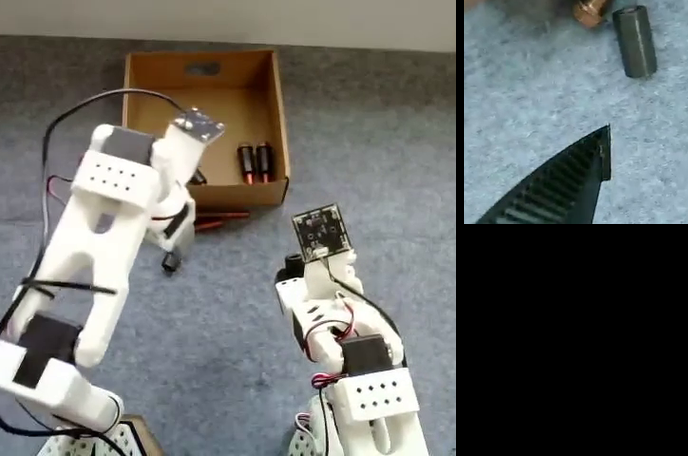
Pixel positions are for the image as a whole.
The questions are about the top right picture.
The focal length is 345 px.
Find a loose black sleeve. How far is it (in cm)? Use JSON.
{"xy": [635, 41], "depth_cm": 16.4}
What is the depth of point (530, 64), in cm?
18.6
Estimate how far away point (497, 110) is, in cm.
19.9
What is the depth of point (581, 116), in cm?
19.8
